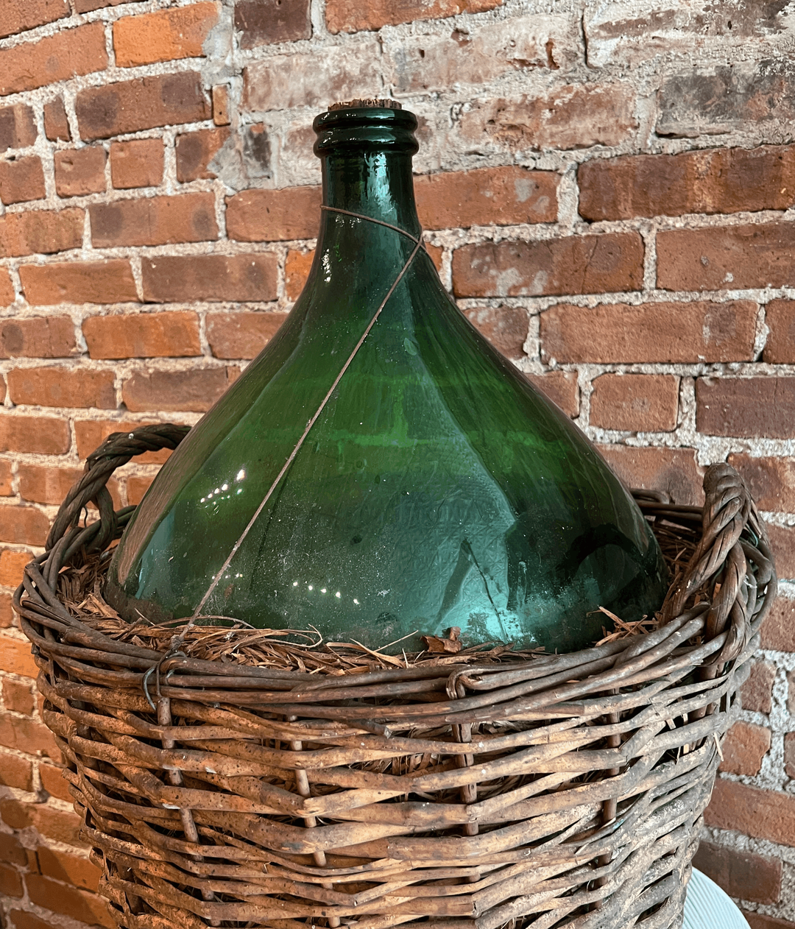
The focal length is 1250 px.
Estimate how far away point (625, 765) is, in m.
0.718
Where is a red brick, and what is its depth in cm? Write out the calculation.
Location: (648, 332)
Endpoints: (540, 333), (754, 330)
Size in pixels = √((754 − 540)² + (333 − 330)²) = 214 px
True size ≈ 19.3 cm
Depth = focal length × true size ÷ size in pixels = 1250 × 19.3 ÷ 214 = 112.7 cm
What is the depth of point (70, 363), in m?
1.441
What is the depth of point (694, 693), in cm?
74.0
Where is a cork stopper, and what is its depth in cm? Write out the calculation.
Location: (368, 103)
Endpoints: (329, 107), (401, 104)
Size in pixels = √((401 − 329)² + (107 − 104)²) = 72 px
True size ≈ 4.8 cm
Depth = focal length × true size ÷ size in pixels = 1250 × 4.8 ÷ 72 = 83.3 cm
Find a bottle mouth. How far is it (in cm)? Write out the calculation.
Location: (365, 129)
Endpoints: (314, 129), (416, 127)
Size in pixels = √((416 − 314)² + (129 − 127)²) = 102 px
True size ≈ 6.7 cm
Depth = focal length × true size ÷ size in pixels = 1250 × 6.7 ÷ 102 = 82.1 cm
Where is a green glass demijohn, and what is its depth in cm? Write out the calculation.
Location: (384, 459)
Endpoints: (315, 120), (519, 645)
Size in pixels = √((519 − 315)² + (645 − 120)²) = 563 px
True size ≈ 36.1 cm
Depth = focal length × true size ÷ size in pixels = 1250 × 36.1 ÷ 563 = 80.2 cm
